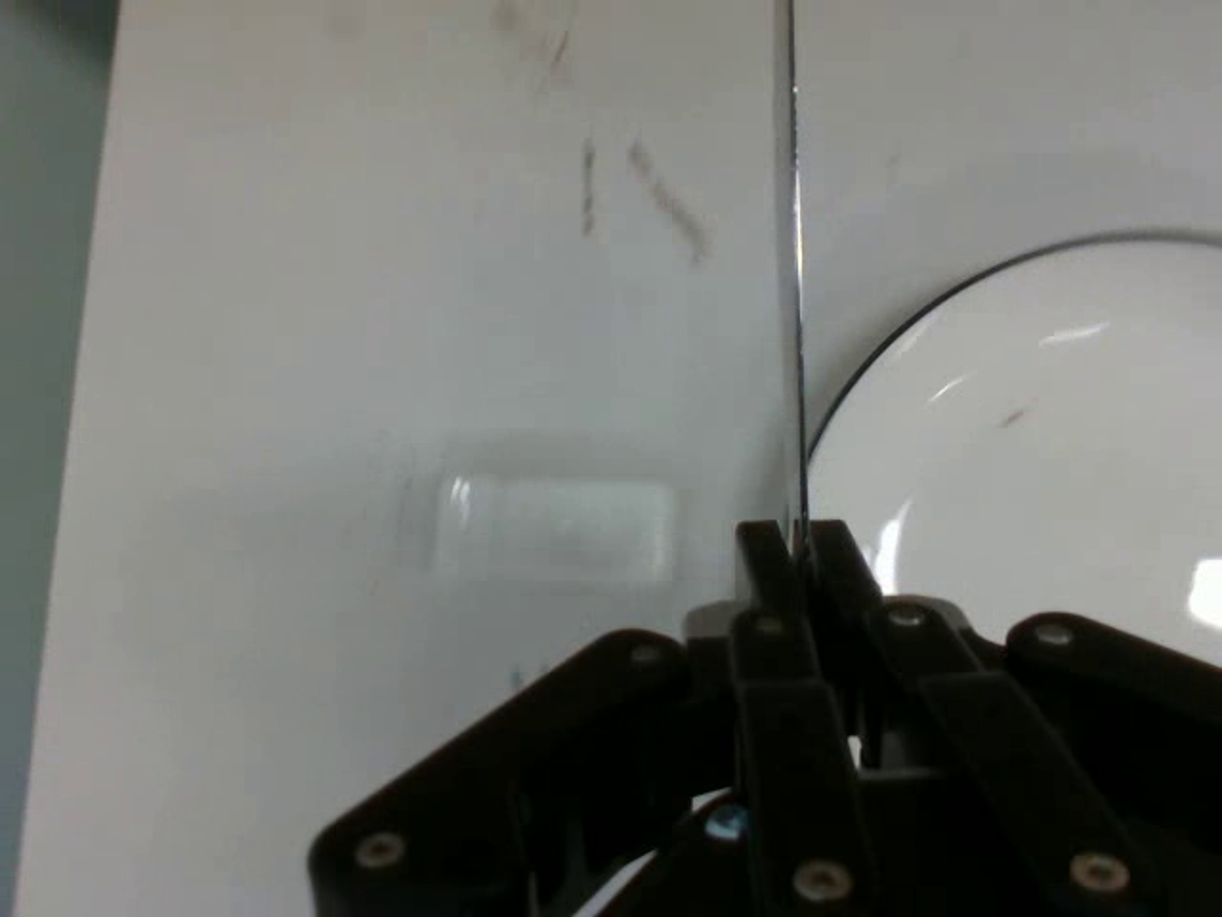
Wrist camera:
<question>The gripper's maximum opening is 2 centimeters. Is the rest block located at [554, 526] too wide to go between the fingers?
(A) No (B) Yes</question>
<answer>B</answer>
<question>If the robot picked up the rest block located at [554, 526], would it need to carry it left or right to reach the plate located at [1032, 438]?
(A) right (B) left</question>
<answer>A</answer>
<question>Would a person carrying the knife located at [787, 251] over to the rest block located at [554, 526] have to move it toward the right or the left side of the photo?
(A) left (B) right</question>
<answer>A</answer>
